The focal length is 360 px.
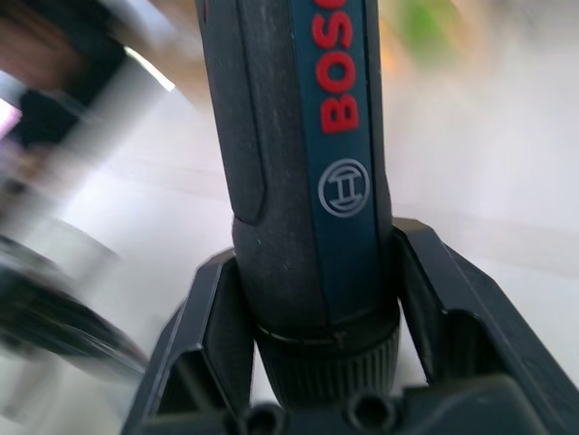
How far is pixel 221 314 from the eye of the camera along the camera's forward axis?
0.224 feet

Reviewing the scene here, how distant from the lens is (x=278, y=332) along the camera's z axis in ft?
0.249

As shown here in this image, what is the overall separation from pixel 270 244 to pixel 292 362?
28 millimetres

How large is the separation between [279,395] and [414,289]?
0.045 meters

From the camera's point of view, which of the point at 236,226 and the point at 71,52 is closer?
the point at 236,226

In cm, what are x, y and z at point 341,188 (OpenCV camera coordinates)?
(0.9, -0.5, 6.5)

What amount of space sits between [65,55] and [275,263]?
105.1cm

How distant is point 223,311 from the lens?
0.070m

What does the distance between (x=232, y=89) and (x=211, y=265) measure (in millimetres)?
39

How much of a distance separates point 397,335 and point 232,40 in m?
0.071

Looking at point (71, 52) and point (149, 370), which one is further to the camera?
point (71, 52)

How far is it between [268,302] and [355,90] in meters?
0.045

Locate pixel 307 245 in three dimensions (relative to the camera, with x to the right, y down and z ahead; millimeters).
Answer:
(3, 6, 66)

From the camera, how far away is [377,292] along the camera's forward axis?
0.074 meters

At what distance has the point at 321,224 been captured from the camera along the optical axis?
0.065 metres

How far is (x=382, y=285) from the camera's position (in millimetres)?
74

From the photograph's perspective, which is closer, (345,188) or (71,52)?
(345,188)

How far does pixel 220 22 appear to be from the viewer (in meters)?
0.062

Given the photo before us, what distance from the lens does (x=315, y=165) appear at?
0.062 meters

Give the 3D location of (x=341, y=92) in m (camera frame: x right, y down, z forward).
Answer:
(0.009, -0.021, 0.062)

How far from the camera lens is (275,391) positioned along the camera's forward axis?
0.088 m
